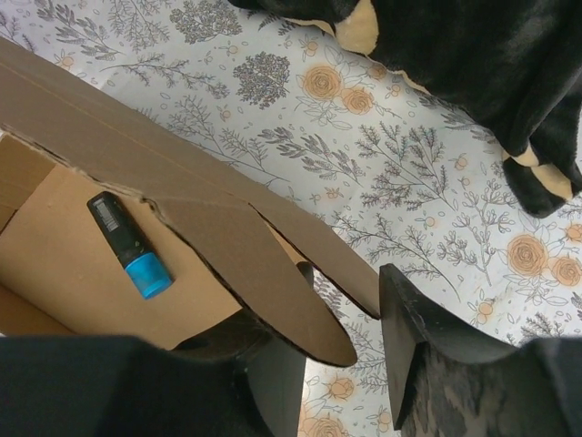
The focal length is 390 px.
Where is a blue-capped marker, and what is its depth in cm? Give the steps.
Location: (141, 264)
Edge pixels: (97, 194), (160, 293)
Size in pixels = sqrt((160 - 97)**2 + (293 - 194)**2) = 117 px
Real size ~ 10.5 cm
Distance = focal length * real size / size in pixels = 390 * 10.5 / 117 = 35.0 cm
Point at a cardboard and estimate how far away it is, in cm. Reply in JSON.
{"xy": [39, 220], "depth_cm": 35.1}
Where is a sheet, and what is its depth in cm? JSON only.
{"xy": [356, 146], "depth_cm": 38.5}
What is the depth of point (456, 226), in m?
0.372
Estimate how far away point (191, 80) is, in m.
0.391
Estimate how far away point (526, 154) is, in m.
0.341
